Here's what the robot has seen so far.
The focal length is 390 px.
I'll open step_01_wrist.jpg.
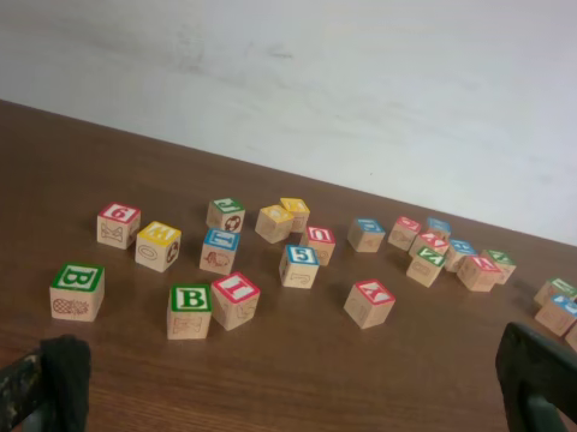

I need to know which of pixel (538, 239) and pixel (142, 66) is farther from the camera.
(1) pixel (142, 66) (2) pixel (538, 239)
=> 2
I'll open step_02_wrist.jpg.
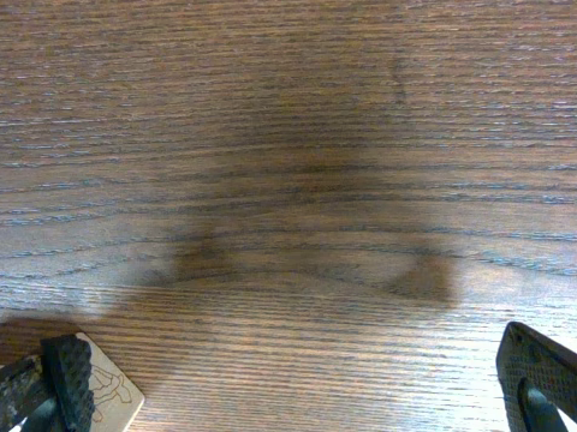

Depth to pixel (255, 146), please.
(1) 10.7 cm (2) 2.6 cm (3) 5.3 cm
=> 1
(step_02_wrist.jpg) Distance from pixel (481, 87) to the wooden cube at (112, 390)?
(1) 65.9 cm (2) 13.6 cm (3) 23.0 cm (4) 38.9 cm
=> 2
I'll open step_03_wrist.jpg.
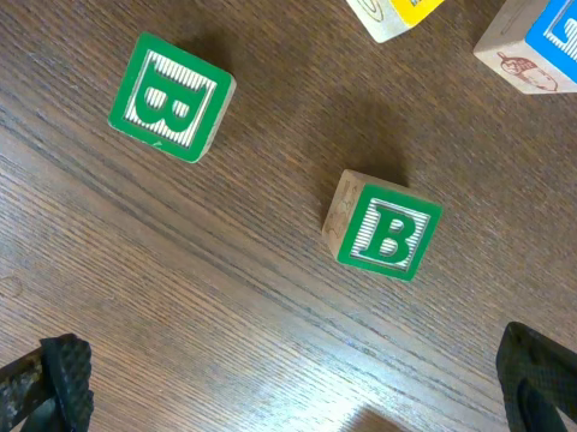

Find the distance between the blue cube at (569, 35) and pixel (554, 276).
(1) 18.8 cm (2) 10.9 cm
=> 2
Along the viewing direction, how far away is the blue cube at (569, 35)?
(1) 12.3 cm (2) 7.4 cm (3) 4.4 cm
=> 1
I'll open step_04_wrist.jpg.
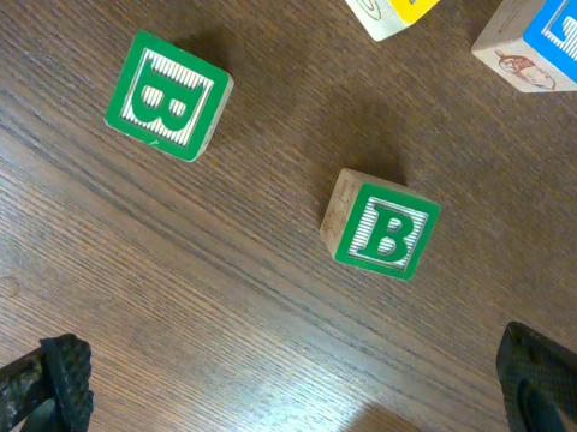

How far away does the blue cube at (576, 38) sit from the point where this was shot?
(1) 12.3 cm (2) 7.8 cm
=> 1
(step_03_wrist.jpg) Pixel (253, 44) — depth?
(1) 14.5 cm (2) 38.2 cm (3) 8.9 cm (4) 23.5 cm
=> 1
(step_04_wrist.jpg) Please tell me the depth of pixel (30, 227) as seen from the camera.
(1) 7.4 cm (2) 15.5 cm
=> 2
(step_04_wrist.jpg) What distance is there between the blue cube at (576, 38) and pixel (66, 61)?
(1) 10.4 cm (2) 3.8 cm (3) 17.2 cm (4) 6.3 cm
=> 3
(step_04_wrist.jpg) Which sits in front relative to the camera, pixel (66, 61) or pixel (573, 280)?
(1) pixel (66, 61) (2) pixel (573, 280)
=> 1
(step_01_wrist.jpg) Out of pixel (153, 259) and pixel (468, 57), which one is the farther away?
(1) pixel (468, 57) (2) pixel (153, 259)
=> 1
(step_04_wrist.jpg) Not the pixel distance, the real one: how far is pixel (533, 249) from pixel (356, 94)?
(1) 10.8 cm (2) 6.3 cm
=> 1
